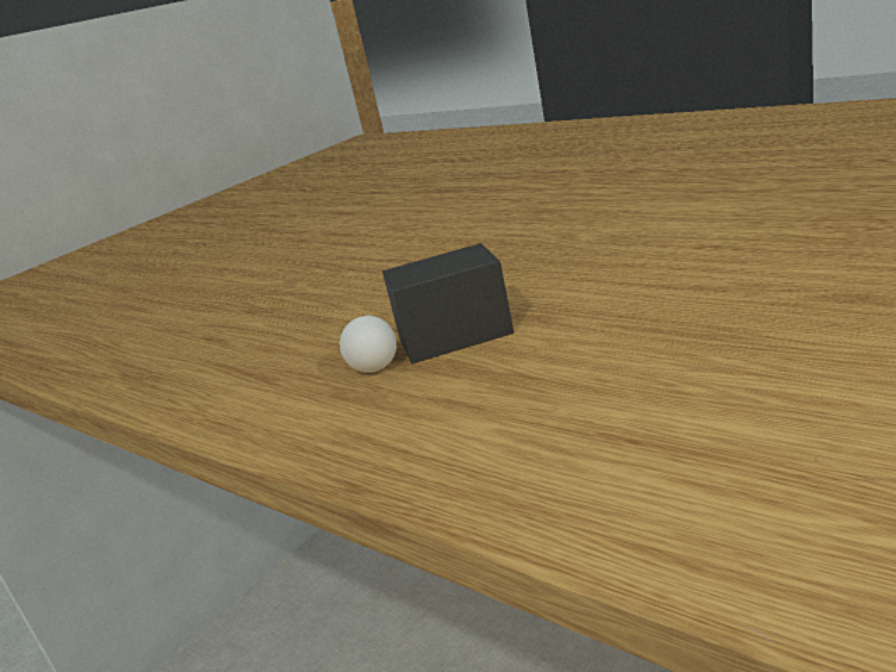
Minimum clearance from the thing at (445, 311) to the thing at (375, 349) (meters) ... 0.006
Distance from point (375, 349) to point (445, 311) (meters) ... 0.060
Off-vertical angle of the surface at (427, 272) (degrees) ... 89
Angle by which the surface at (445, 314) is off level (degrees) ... 90
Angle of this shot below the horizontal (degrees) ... 24
